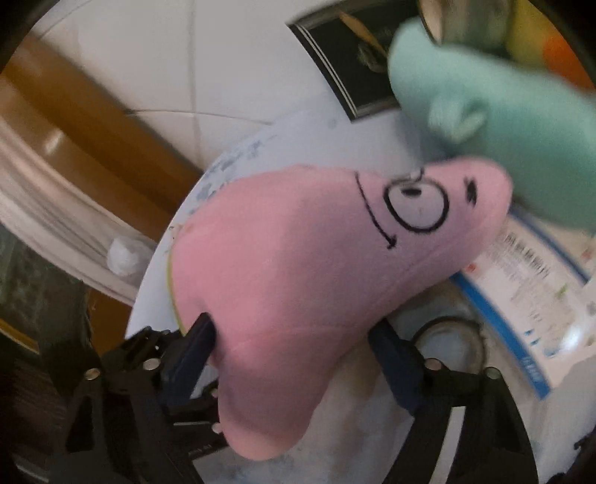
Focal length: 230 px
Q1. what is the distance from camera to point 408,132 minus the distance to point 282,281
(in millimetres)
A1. around 132 mm

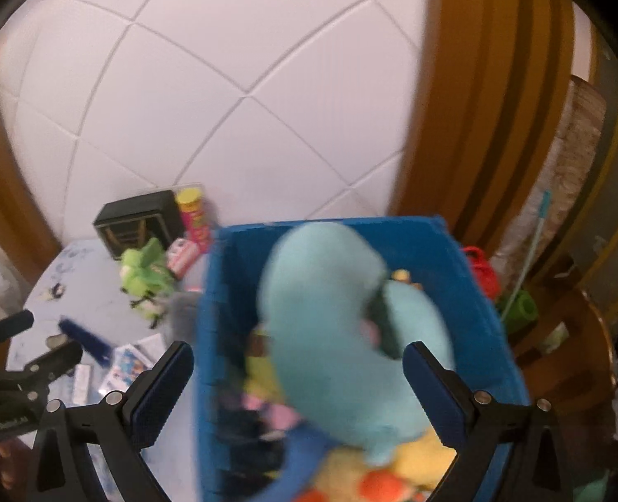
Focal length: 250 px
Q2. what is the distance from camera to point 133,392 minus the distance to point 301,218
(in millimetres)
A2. around -804 mm

